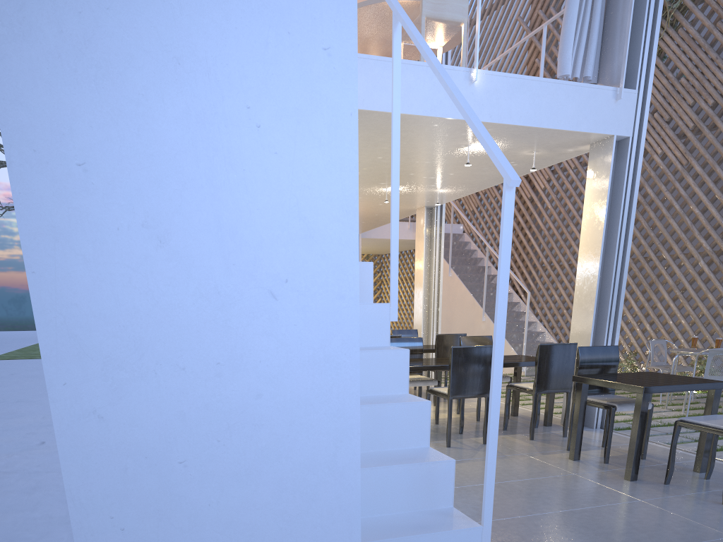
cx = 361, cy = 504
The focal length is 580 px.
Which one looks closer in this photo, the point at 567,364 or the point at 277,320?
the point at 277,320

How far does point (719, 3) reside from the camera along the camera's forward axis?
11.8 feet

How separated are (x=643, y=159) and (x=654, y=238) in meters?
0.59

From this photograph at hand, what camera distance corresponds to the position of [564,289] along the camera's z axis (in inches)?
203

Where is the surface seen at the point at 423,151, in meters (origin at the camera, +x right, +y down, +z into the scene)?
(0.28, -1.59, 2.62)

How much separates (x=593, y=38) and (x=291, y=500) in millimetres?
2844

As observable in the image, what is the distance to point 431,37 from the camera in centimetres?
232

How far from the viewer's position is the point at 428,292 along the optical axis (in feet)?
14.2

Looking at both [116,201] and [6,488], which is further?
[6,488]

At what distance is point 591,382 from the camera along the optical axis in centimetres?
207

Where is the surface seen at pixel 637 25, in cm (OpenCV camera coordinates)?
(110, -190, 231)

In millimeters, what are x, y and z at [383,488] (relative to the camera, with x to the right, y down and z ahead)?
(40, -29, 1036)

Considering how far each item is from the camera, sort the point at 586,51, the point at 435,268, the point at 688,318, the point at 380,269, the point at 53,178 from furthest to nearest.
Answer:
the point at 380,269
the point at 688,318
the point at 435,268
the point at 586,51
the point at 53,178

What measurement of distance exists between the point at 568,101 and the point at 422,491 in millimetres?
2095

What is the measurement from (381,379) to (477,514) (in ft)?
2.02

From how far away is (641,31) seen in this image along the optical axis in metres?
2.30

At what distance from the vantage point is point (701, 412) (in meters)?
3.21

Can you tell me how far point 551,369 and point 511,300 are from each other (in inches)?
138

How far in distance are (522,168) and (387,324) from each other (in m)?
2.25

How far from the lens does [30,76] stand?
0.96ft

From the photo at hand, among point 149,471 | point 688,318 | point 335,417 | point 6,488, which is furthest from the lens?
point 688,318

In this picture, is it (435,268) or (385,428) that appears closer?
(385,428)

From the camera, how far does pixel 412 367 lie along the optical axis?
2.52 m
